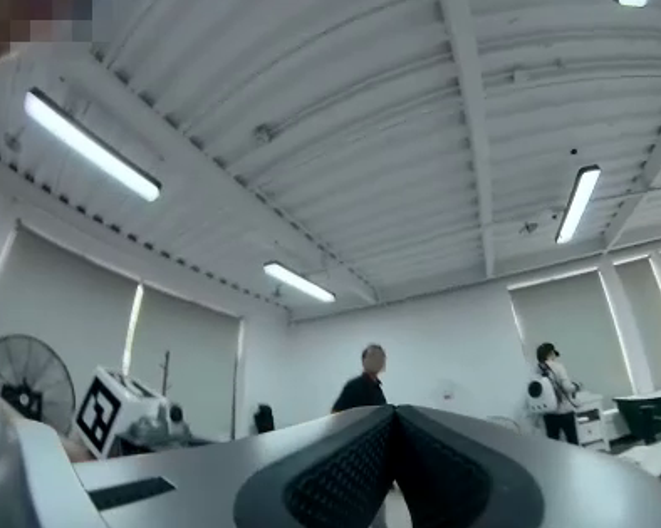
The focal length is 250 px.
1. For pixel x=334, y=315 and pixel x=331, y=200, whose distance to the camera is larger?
pixel x=334, y=315
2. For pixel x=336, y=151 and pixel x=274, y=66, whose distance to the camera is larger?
pixel x=336, y=151
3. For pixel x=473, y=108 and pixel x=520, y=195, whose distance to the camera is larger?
pixel x=520, y=195
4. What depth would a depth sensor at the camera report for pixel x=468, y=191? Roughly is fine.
2.0 metres
